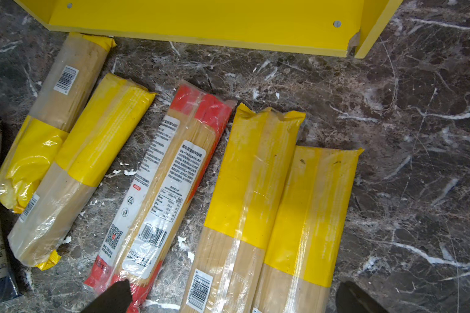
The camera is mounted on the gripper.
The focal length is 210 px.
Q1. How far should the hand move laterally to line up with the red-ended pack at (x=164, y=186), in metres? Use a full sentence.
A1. For the fingers to line up with the red-ended pack at (x=164, y=186), the hand should shift 0.085m to the left.

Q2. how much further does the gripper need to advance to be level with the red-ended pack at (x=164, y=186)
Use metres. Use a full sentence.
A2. The fingertips would come level with the red-ended pack at (x=164, y=186) after a forward move of 0.156m.

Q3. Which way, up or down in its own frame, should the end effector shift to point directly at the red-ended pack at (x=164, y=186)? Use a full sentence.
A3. For pointing at the red-ended pack at (x=164, y=186), the required vertical shift in gripper coordinates is down.

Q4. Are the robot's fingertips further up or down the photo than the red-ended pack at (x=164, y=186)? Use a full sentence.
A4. The robot's fingertips are further down in the photo.

